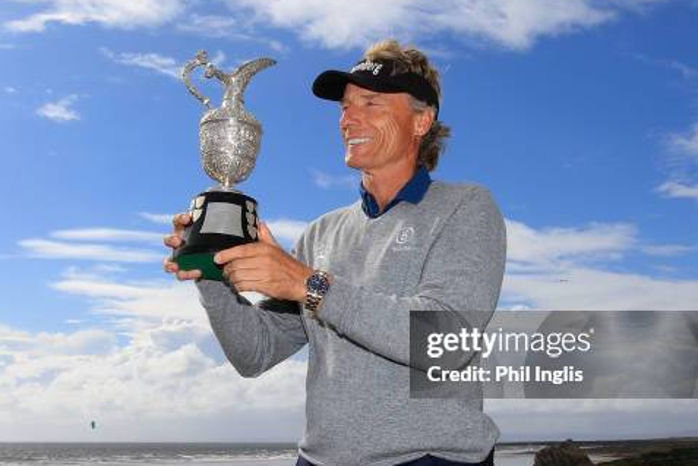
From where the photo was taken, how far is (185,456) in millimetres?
44245

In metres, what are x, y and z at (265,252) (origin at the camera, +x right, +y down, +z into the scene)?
(-0.22, 0.05, 2.51)

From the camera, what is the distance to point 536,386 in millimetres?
4598

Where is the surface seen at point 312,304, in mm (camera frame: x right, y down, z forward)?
(-96, 187, 2505)

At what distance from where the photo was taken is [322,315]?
250 centimetres

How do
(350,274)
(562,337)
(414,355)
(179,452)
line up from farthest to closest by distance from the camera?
(179,452), (562,337), (350,274), (414,355)

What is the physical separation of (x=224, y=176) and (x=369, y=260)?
73 cm

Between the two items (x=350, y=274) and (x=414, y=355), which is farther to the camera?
(x=350, y=274)

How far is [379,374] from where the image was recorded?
276 cm

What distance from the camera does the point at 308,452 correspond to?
9.50 feet

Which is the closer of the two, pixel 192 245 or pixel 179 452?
pixel 192 245

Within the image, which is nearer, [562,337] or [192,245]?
[192,245]

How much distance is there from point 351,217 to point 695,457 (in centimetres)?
1473

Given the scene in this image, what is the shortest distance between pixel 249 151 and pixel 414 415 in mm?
1203

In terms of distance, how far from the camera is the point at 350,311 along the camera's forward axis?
2.49 meters

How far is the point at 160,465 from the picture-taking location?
111 ft

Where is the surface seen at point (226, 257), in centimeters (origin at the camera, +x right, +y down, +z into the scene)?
(-33, 6, 252)

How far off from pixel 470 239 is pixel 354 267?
16.7 inches

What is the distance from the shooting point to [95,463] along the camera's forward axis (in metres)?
36.0

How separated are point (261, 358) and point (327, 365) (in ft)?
1.46

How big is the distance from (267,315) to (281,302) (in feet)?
0.23

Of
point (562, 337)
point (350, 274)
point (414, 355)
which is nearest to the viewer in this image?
point (414, 355)

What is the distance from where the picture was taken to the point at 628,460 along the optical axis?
18.2 metres
